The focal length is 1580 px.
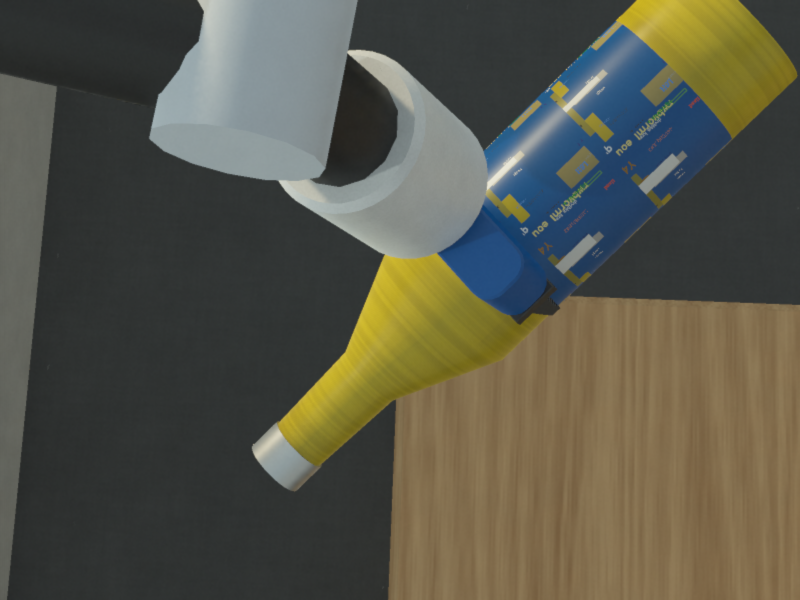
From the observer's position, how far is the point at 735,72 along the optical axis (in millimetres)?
687

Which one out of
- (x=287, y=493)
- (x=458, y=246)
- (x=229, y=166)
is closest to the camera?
(x=229, y=166)

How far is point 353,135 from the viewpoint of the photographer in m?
0.534

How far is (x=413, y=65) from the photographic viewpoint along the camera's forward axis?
63.02 inches

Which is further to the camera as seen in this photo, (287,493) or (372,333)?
(287,493)

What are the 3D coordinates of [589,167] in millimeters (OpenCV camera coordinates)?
(83, -58, 693)

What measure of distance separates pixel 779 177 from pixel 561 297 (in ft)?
3.009

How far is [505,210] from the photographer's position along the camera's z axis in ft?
2.295

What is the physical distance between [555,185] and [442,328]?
81mm

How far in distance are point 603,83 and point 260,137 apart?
0.259 m

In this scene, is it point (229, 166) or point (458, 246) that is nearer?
point (229, 166)

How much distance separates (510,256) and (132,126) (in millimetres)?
1033

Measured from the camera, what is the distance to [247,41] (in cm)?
47.8

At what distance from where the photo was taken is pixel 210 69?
47.7 cm

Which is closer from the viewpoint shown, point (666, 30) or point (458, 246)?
point (458, 246)

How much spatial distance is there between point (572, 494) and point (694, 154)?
41.0 cm

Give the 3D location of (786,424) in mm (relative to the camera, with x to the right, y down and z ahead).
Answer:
(262, 84, 1071)

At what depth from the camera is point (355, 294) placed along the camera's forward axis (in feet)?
5.107

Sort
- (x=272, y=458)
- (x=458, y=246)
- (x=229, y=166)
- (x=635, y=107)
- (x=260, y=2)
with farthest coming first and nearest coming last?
(x=272, y=458) > (x=635, y=107) > (x=458, y=246) > (x=229, y=166) > (x=260, y=2)

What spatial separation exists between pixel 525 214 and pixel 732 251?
0.910 metres

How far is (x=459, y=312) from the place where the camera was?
704 mm

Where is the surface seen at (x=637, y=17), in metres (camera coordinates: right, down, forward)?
(0.106, -0.126, 0.702)

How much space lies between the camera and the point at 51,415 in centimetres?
153.5
